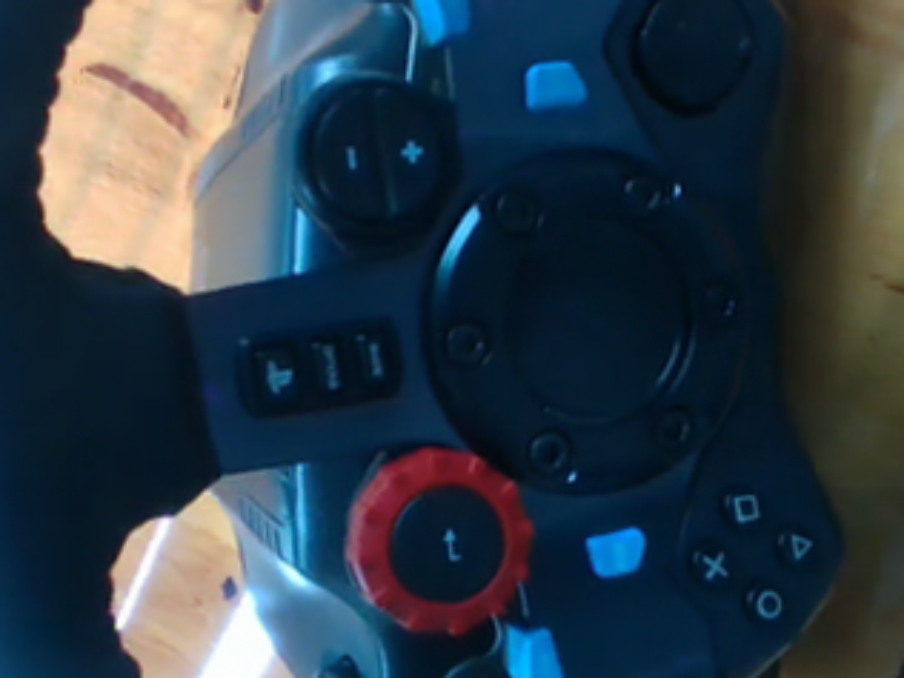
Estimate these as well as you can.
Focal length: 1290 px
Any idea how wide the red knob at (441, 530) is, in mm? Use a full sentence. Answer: To grasp the red knob at (441, 530), the gripper must open about 37 millimetres.
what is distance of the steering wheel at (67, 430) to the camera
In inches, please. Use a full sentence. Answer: The steering wheel at (67, 430) has a depth from the camera of 9 inches.
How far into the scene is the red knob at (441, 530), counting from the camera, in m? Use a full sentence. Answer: From where the picture was taken, the red knob at (441, 530) is about 0.25 metres away.
